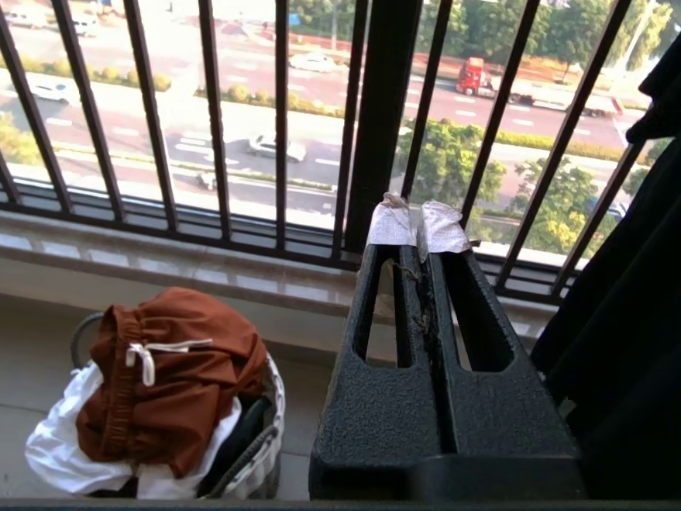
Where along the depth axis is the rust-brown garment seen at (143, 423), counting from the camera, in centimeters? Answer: Approximately 76.0 centimeters.
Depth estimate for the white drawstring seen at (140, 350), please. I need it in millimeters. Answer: It's roughly 792 millimeters from the lens.
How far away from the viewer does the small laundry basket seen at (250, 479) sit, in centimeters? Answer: Its depth is about 80.3 centimeters.
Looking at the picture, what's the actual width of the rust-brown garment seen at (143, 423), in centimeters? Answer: Close to 23.2 centimeters.
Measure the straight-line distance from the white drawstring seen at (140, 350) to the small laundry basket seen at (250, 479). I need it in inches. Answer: About 10.8 inches apart.
